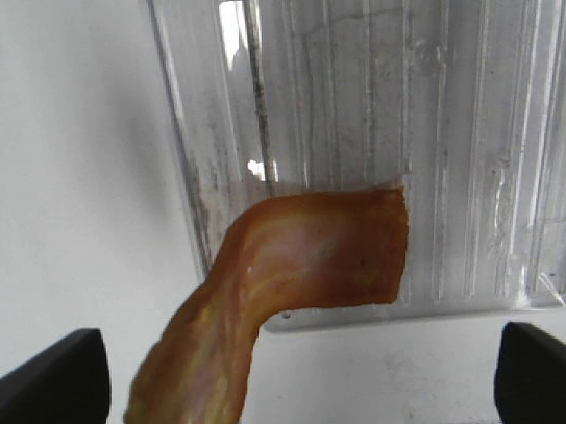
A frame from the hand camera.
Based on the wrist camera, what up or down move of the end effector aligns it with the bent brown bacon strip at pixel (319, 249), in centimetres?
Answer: Up by 0.6 centimeters
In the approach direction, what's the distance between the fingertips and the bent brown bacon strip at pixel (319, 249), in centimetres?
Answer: 5.4 centimeters
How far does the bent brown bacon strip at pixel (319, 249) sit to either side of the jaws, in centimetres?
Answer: Right by 0.6 centimeters
